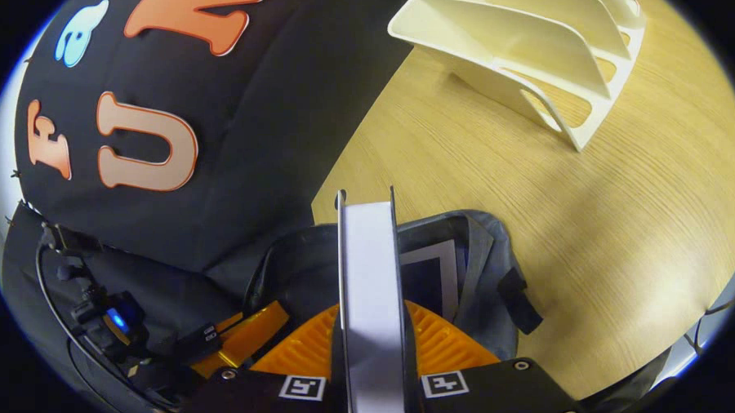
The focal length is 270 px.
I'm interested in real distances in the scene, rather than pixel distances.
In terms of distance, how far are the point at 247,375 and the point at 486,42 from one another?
1.567 ft

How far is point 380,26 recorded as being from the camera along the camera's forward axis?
0.471 metres

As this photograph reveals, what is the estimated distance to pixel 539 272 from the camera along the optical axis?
0.750 feet

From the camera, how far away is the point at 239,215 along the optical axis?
2.450 feet

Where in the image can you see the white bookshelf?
[533, 31]

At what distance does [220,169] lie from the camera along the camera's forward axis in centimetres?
60.1

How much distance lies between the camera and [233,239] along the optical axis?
812mm

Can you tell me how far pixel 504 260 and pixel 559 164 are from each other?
0.456ft

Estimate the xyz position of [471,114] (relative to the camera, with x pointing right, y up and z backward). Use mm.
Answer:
(164, 162, -363)

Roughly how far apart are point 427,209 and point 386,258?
29.4cm

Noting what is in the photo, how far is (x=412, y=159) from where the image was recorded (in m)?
0.474

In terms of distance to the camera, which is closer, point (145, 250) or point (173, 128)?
point (173, 128)

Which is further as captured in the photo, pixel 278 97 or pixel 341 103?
pixel 341 103

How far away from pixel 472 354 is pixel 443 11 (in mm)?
419

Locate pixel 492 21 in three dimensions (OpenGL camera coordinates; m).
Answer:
(0.177, 0.290, -0.242)

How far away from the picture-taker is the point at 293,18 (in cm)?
38.6

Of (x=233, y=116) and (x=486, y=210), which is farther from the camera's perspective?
(x=233, y=116)

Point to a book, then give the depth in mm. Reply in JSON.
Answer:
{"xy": [371, 308], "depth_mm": 124}

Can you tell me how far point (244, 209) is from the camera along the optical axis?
740 millimetres
